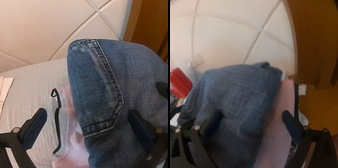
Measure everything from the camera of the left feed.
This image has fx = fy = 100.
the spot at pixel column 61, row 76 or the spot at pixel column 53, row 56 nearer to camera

the spot at pixel column 61, row 76

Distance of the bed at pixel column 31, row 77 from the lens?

around 27.2 cm

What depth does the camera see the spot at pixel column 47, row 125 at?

around 19.3 cm

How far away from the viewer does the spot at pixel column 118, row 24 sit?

around 32.3 cm

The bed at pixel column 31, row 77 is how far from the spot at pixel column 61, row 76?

around 9.9 cm

